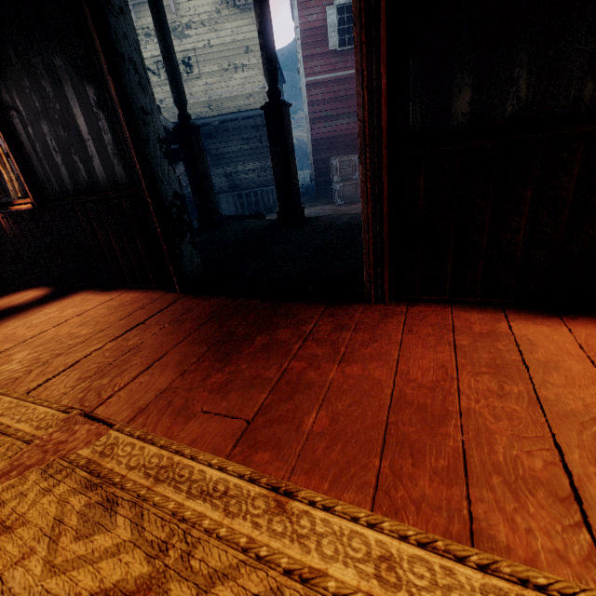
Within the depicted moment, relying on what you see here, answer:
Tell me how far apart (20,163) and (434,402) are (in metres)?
3.67

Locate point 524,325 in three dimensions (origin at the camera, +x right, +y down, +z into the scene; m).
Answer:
(1.11, 0.13, 1.46)

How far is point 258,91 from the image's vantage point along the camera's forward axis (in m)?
13.1

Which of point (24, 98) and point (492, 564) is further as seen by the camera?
point (24, 98)

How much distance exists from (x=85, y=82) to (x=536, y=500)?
3214 mm

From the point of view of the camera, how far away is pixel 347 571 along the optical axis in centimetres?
67

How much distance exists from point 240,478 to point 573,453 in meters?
0.98

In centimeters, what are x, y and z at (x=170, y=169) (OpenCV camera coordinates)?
(-100, -101, 234)

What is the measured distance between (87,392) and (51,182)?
89.1 inches

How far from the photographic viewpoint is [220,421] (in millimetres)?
1161

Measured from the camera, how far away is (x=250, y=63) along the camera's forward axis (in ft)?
41.5

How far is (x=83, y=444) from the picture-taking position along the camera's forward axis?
43.9 inches

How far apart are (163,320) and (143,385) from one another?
0.71 metres

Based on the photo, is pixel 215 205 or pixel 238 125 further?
pixel 238 125

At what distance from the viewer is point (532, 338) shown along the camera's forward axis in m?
1.36

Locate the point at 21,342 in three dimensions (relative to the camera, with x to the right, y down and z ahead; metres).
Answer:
(-1.91, 0.31, 2.07)

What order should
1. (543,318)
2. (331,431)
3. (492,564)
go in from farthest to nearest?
(543,318) > (331,431) > (492,564)

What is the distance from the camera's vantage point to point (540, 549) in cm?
68

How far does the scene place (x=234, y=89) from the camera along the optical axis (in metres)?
13.1

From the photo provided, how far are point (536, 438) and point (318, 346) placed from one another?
0.90 m

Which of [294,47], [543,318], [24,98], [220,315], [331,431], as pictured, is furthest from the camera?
[294,47]

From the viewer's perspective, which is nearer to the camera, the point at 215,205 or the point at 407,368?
the point at 407,368

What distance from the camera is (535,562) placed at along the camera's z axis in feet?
2.16
